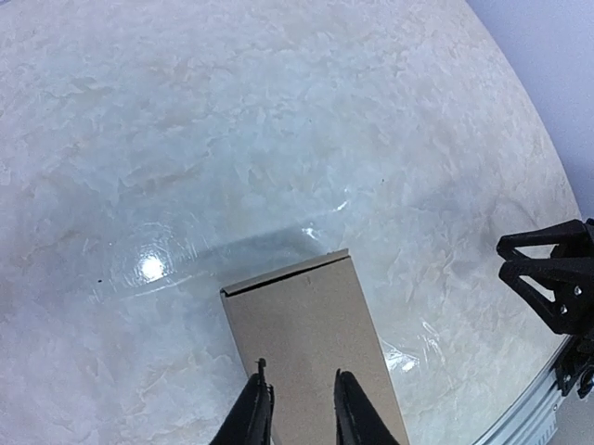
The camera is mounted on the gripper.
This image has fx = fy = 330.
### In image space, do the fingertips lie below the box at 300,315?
Yes.

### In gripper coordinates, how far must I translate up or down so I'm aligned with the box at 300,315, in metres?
Move 0.055 m down.

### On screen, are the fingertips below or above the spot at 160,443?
The fingertips appear above the spot at 160,443 in the picture.

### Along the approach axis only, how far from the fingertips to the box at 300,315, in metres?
About 0.095 m, forward only.

